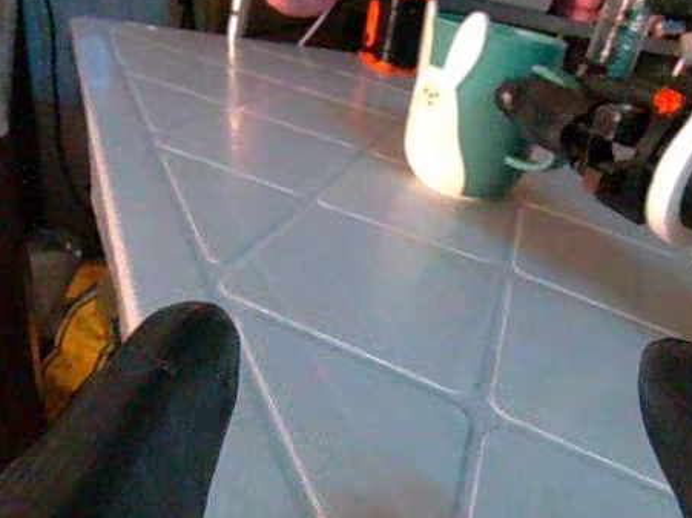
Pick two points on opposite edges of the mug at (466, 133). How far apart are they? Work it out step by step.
Physical span ≈ 9.6 cm
Opposite edges: (450, 196), (496, 22)
Span in the image = √((496 - 450)² + (196 - 22)²) = 180 px
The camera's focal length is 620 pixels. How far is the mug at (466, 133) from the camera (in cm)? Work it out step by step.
Distance = focal length · physical span / span in the image = 620 · 9.6 / 180 = 33.1 cm
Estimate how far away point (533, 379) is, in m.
0.222
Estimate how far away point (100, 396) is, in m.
0.070
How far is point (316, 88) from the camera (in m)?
0.549
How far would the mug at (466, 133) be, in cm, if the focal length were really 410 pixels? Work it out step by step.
Distance = focal length · physical span / span in the image = 410 · 9.6 / 180 = 21.9 cm
